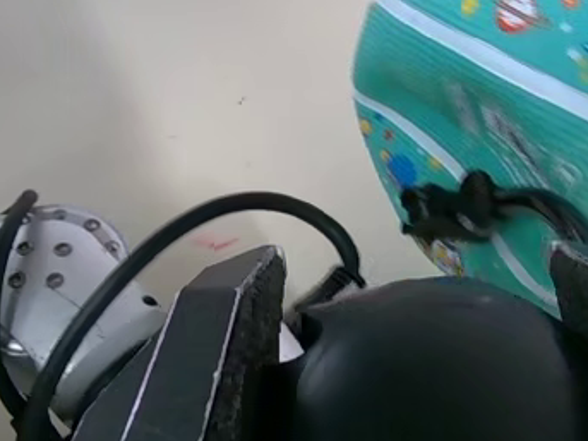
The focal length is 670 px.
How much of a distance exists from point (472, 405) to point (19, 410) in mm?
180

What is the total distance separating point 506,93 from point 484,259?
2.31 inches

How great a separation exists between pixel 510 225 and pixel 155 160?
22.8 cm

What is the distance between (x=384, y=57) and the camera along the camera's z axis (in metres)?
0.209

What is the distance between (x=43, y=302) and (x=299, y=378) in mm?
157

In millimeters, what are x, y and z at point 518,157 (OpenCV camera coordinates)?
(62, -18, 180)

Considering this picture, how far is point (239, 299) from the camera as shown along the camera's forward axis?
3.03 inches

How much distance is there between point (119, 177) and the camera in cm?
36.8

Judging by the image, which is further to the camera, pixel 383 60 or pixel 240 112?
pixel 240 112

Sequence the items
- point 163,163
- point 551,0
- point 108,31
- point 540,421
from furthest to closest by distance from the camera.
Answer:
point 108,31, point 163,163, point 551,0, point 540,421

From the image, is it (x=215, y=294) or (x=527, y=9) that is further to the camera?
(x=527, y=9)

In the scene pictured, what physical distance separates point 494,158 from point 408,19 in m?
0.048

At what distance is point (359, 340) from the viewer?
7.5 cm

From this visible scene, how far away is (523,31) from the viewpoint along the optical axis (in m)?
0.169

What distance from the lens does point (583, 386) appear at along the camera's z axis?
0.070m

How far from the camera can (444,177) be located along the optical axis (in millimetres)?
208

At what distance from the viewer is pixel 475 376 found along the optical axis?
7.0 centimetres

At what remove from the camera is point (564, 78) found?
0.163 metres

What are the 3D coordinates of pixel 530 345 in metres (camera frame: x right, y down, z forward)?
(0.027, 0.014, 0.073)

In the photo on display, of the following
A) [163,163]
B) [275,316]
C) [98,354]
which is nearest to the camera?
[275,316]

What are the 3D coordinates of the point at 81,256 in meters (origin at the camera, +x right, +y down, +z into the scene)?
(-0.068, 0.012, 0.220)

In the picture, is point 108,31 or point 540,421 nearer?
point 540,421

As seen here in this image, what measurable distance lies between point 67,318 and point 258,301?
0.468 ft
